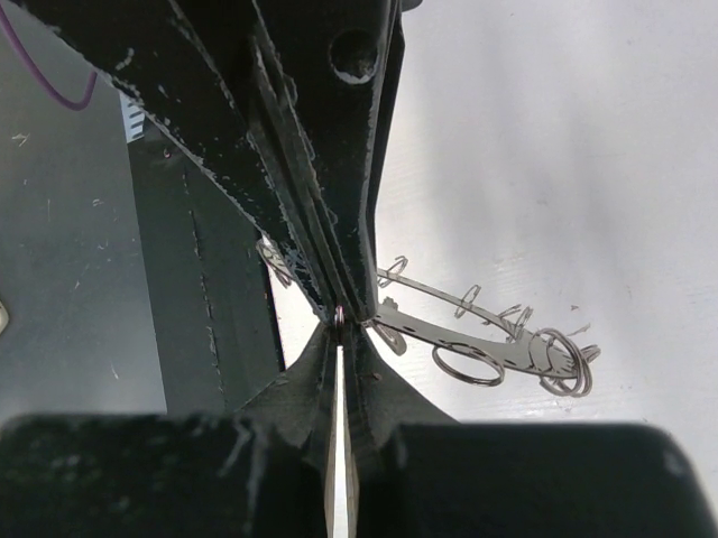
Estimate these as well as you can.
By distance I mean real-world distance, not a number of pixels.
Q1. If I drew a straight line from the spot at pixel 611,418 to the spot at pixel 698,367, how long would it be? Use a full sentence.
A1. From the spot at pixel 611,418 to the spot at pixel 698,367 it is 6.3 centimetres.

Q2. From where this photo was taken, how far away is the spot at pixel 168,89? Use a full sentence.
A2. The distance between the lens and the spot at pixel 168,89 is 7.8 centimetres.

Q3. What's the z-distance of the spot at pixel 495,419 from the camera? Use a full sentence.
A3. The scene depth at the spot at pixel 495,419 is 35.8 centimetres.

